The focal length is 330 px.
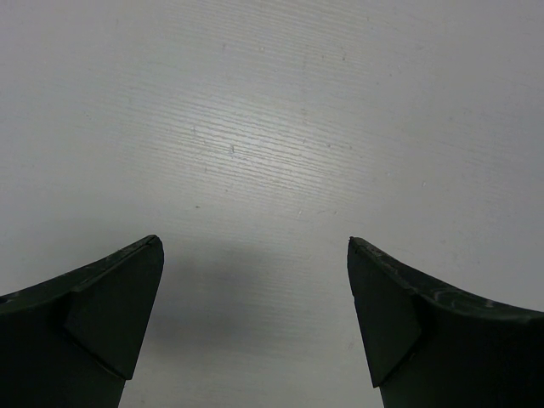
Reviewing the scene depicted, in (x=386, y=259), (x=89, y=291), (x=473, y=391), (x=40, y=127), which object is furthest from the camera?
(x=40, y=127)

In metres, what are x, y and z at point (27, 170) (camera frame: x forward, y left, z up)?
(0.239, 0.172, 0.027)

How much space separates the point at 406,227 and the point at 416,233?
0.036ft

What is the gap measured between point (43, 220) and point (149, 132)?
100 millimetres

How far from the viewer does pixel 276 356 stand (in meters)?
0.27

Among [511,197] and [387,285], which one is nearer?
[387,285]

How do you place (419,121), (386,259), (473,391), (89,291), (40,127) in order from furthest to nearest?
1. (419,121)
2. (40,127)
3. (386,259)
4. (89,291)
5. (473,391)

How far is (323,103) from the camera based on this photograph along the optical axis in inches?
10.69

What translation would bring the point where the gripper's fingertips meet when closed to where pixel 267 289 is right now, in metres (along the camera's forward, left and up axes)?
(0.119, -0.007, -0.049)

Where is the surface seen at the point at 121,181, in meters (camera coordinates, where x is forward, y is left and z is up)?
(0.249, 0.108, 0.019)

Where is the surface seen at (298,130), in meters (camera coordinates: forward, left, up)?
(0.269, -0.027, 0.062)

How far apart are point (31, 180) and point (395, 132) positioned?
287 mm

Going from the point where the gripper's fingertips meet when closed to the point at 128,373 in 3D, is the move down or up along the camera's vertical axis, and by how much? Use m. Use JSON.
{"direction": "down", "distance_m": 0.041}

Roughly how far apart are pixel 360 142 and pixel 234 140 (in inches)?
4.14

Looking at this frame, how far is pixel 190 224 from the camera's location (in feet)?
0.85

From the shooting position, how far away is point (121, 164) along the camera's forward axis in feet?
0.82

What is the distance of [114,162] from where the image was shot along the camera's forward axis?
24.8 cm

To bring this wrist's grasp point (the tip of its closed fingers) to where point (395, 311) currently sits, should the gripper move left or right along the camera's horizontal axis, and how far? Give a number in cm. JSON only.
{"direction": "right", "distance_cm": 4.2}

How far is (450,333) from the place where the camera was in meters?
0.07

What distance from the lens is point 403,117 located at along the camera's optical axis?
0.28 m

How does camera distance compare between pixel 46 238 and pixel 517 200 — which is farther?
pixel 517 200

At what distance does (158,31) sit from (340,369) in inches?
12.10

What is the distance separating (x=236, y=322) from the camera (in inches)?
10.44

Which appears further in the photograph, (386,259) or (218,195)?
(218,195)

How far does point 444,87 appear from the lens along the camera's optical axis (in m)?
0.29

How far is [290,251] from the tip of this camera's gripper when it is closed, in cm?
12.5

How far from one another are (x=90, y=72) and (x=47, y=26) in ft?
0.14
